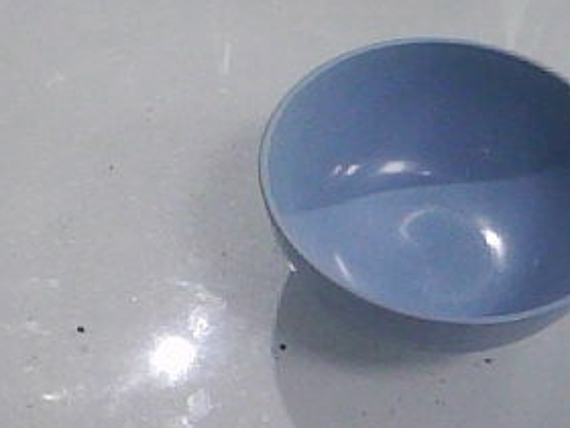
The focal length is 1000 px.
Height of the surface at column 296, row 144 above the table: 4.0 cm.
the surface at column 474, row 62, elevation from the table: 5.1 cm.
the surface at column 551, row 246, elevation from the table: 2.2 cm.
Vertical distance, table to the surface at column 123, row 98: 0.0 cm.
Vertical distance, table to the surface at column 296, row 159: 3.4 cm.
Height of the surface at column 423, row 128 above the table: 2.3 cm.
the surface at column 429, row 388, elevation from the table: 0.0 cm.
